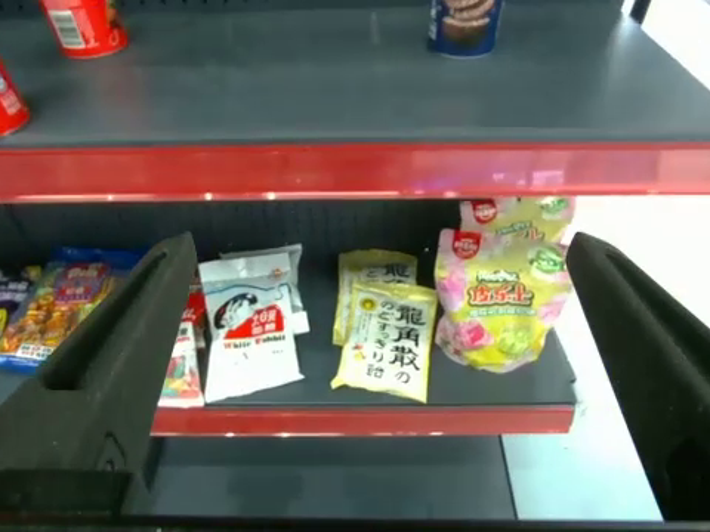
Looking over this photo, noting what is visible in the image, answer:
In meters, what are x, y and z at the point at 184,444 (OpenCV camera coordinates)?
(-0.369, 0.387, 1.035)

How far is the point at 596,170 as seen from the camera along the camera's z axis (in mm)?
363

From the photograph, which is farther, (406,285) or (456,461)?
(456,461)

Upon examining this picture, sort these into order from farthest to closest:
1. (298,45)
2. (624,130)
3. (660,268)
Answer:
(660,268)
(298,45)
(624,130)

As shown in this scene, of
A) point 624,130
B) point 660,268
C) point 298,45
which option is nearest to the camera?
point 624,130

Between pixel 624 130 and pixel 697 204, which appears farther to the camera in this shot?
pixel 697 204

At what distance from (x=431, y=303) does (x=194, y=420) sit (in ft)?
1.282

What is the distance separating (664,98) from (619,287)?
384mm

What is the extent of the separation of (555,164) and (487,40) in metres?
0.168

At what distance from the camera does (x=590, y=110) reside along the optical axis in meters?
0.386

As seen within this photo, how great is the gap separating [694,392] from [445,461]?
102.1cm

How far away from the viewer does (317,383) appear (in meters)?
0.689

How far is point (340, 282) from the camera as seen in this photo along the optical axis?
2.627ft

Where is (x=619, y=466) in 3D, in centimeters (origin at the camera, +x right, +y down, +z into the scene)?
(59.3, 45.1, 109.9)

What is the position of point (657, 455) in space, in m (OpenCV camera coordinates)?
(0.055, 0.035, 0.089)

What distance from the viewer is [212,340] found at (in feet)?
2.315

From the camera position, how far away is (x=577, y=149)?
35.7cm

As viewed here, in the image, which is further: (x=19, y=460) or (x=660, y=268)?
(x=660, y=268)

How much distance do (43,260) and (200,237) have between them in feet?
1.008

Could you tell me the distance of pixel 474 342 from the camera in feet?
2.225

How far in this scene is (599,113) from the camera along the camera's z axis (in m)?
0.382

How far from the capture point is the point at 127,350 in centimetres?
8.4

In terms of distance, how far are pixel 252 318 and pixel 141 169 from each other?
0.387m
